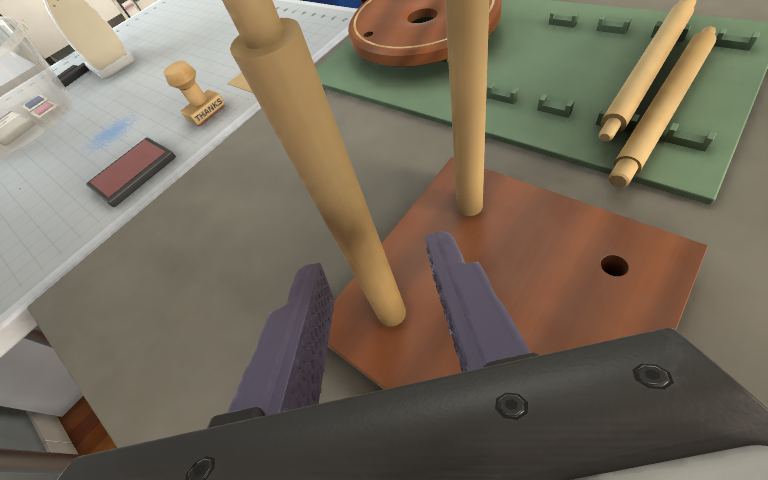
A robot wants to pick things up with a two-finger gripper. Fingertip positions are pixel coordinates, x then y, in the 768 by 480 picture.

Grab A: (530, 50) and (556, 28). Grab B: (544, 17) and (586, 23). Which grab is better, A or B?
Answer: B

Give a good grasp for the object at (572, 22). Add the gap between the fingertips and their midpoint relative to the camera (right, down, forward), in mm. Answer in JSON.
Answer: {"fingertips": [[555, 33], [572, 11]], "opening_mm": 53, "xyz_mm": [226, -273, 457]}

